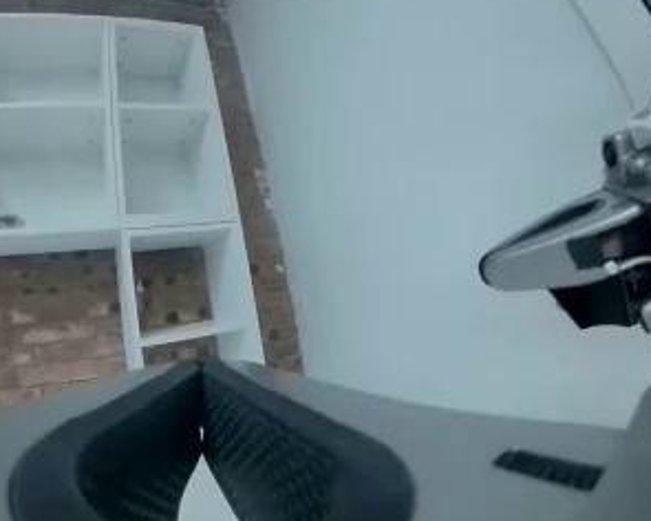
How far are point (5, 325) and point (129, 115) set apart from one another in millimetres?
708

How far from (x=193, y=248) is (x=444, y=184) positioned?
0.768 m

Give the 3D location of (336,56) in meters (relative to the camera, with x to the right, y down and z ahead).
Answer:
(0.067, -0.603, 0.918)

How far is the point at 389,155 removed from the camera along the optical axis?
2.838ft

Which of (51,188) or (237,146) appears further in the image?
(237,146)

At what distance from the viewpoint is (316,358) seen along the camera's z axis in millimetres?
1196

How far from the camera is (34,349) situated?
2.270 feet

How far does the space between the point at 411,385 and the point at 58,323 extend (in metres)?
0.991

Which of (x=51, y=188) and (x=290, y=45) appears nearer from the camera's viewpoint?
(x=51, y=188)

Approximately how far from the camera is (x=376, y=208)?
0.926m

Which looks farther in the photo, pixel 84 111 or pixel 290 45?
pixel 290 45

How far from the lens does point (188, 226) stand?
74.3 cm

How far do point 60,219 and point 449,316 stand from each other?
1043 mm

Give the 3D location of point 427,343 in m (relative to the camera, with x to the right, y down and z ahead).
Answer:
(0.254, 0.204, 0.867)

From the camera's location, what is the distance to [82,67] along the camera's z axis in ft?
2.569

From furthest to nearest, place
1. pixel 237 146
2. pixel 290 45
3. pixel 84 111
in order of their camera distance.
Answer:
pixel 237 146 > pixel 290 45 > pixel 84 111

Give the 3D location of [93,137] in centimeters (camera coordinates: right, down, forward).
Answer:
(-64.5, -34.8, 74.6)

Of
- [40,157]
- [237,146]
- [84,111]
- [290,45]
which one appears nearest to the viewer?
[84,111]

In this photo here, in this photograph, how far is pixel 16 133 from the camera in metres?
0.581

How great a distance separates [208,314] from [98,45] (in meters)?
0.964

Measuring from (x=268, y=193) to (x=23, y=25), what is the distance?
103.6 centimetres

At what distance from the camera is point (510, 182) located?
0.655 meters

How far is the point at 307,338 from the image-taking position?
1227 mm
